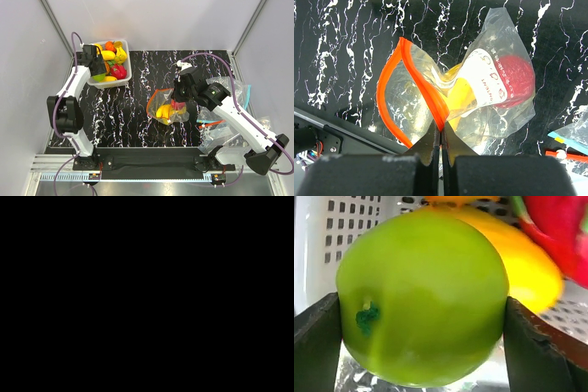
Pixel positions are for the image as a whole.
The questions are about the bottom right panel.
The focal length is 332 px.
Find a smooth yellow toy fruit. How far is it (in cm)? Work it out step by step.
Pixel: (529, 268)
Opposite edges: (467, 208), (554, 304)
Size in pixels = sqrt((554 - 467)^2 + (304 - 208)^2) = 130 px
Physical size ≈ 8.8 cm
Distance from the camera = focal length * physical size / size in pixels = 332 * 8.8 / 130 = 22.5 cm
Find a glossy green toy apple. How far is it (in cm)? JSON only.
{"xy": [422, 298], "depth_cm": 11.7}
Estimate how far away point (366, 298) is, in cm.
12.1
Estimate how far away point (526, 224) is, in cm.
22.6
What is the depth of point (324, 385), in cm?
11.6
